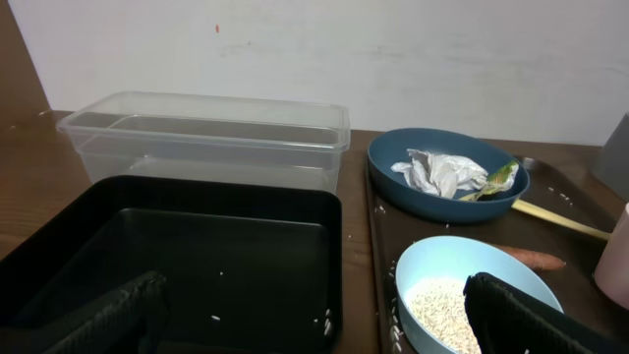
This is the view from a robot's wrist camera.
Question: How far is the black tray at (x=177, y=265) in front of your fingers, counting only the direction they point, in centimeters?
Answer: Estimated 16.5 cm.

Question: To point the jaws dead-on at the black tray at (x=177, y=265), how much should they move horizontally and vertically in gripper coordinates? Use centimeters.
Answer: You'd move 13.3 cm left and 13.8 cm down.

